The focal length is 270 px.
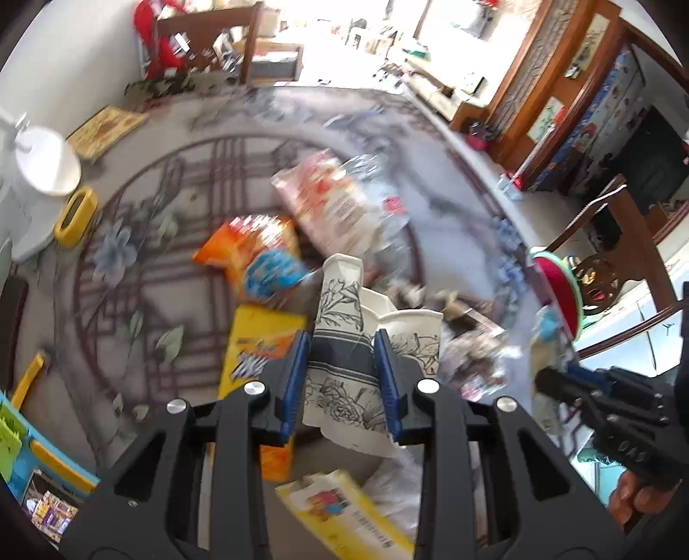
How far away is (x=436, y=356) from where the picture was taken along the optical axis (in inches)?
4.99

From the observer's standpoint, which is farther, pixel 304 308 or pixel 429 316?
pixel 304 308

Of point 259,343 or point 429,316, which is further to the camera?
point 259,343

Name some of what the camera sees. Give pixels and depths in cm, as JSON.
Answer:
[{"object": "squashed paper cup", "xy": [345, 345], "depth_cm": 11.1}, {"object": "yellow juice box", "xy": [259, 340], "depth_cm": 18.7}, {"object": "orange chip bag", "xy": [254, 254], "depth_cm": 19.8}]

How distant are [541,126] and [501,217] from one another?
2.225 metres

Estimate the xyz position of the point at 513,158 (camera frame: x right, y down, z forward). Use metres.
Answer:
(1.641, -1.064, 1.979)

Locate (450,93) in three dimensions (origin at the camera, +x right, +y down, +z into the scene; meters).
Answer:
(1.154, -1.882, 2.187)

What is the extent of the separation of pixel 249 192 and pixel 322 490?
0.315m

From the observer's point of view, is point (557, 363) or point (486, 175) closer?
point (557, 363)

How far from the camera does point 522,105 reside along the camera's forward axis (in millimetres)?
1613

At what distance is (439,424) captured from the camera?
0.059 m

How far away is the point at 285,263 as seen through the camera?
188mm

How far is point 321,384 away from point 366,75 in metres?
3.599

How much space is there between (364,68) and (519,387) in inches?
150.03

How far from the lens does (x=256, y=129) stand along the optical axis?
380mm

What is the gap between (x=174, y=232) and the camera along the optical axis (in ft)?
0.841

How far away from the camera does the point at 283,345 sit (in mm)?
189

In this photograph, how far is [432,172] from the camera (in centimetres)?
41.3
